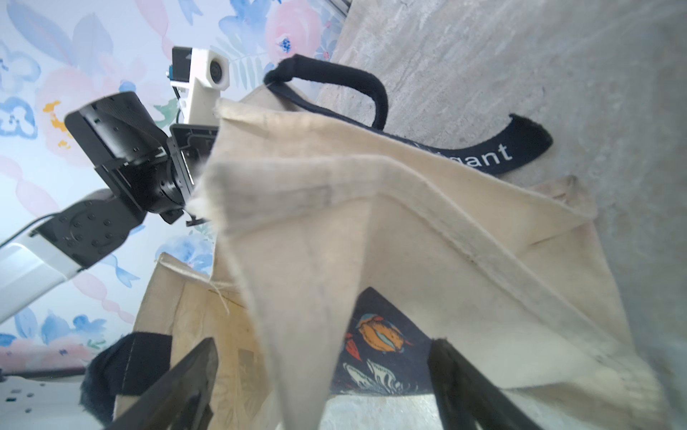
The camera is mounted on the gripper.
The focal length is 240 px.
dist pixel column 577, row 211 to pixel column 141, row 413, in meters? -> About 0.243 m
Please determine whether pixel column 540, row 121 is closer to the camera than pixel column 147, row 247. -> Yep
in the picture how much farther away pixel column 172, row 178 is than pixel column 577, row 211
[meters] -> About 0.087 m
